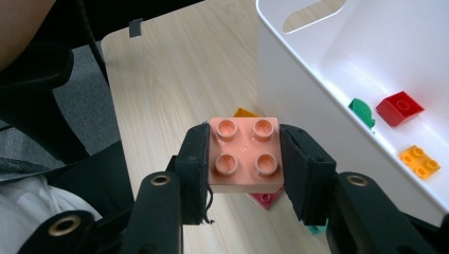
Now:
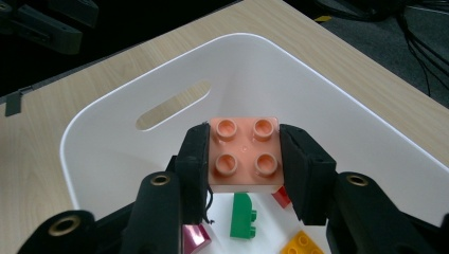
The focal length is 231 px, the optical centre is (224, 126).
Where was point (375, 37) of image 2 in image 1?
out of view
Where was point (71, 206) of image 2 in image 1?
[192, 108]
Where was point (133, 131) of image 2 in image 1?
[280, 29]
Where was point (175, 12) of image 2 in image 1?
out of view
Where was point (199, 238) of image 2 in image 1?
hidden
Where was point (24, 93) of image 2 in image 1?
[142, 21]
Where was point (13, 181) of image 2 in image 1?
[141, 85]
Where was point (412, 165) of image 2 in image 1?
out of view
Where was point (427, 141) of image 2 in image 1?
out of view
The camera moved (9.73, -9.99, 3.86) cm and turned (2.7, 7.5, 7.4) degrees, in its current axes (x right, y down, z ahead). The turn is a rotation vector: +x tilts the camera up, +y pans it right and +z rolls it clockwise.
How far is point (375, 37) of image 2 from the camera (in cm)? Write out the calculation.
Same point in image 1: out of view, so can't triangulate
Depth ≈ 134.3 cm
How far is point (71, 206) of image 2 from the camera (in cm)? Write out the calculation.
Same point in image 1: (192, 108)
Lens distortion: small
Corrected for the turn = (192, 108) rotated by (-2.7, -7.5, -7.4) degrees = (159, 125)
Disparity in x = 159 - 71 = 88 px
Pixels from centre = 159 - 224 = -65 px
Depth = (focal length × move right - pixels from centre × move ahead) / disparity = (231 × 9.73 - (-65) × 3.86) / 88 = (2247.63 - (-250.9)) / 88 = 2498.53 / 88 = 28.4 cm
